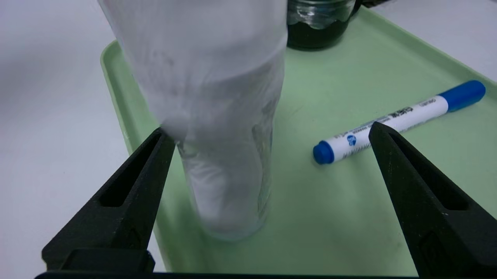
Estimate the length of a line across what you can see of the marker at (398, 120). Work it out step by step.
Real size ≈ 1.5 cm
Edges: (395, 111), (403, 131)
Size in pixels = √((403 - 395)² + (131 - 111)²) = 22 px
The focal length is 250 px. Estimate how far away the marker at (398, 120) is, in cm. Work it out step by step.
Distance from the camera = focal length × real size / size in pixels = 250 × 1.5 / 22 = 17.0 cm
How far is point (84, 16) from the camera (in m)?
0.304
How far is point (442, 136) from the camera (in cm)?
19.7
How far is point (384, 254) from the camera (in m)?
0.145
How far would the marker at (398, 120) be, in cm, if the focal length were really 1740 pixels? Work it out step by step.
Distance from the camera = focal length × real size / size in pixels = 1740 × 1.5 / 22 = 118.6 cm
